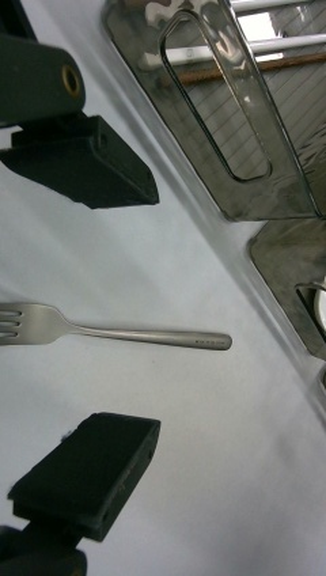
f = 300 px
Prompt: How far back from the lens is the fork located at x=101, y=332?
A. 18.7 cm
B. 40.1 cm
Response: A

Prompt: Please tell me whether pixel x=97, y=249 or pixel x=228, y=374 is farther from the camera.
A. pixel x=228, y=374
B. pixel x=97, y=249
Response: A

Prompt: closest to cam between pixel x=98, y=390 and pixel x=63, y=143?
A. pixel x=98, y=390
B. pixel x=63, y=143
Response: B

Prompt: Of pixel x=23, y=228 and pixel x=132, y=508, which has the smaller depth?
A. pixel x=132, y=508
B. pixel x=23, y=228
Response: B

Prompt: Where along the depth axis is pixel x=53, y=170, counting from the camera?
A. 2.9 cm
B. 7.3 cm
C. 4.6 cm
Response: B

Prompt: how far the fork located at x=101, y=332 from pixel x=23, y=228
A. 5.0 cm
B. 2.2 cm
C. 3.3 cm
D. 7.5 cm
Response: D

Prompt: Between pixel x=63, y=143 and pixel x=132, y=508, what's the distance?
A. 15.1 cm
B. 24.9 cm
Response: B

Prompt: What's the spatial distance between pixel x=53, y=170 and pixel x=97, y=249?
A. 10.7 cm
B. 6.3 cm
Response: A

